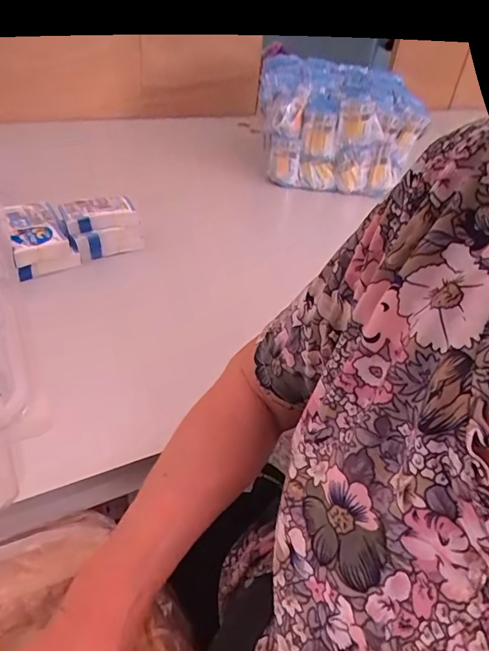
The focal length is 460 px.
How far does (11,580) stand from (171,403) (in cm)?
65.1

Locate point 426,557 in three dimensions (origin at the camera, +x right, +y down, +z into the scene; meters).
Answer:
(0.081, 0.103, 0.203)

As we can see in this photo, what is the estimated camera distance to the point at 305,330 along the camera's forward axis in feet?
1.044

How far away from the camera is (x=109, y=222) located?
0.680 metres

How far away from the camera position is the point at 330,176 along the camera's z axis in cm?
97.3

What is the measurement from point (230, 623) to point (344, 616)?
0.385 feet

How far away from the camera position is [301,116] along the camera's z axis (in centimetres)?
89.1

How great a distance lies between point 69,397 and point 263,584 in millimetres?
595

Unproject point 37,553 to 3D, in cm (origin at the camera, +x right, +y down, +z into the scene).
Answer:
(-14.7, 16.2, 32.4)

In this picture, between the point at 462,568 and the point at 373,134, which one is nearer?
the point at 462,568

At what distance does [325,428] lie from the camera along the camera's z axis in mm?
265

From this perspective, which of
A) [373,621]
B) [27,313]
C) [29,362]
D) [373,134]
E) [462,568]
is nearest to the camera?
[462,568]

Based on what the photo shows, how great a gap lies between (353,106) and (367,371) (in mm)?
756

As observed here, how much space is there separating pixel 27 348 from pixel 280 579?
0.586 m

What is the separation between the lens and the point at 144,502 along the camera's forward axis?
0.340m

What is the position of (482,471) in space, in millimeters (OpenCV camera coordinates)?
(90, 55, 172)

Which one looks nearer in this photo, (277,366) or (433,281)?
(433,281)

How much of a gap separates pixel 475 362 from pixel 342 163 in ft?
2.777

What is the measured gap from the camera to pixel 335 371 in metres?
0.281

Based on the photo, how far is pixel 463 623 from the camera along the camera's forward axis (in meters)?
0.181

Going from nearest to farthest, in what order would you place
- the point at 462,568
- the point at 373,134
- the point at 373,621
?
the point at 462,568
the point at 373,621
the point at 373,134

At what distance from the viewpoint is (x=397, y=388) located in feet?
0.746

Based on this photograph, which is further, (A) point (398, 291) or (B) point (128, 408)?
(B) point (128, 408)
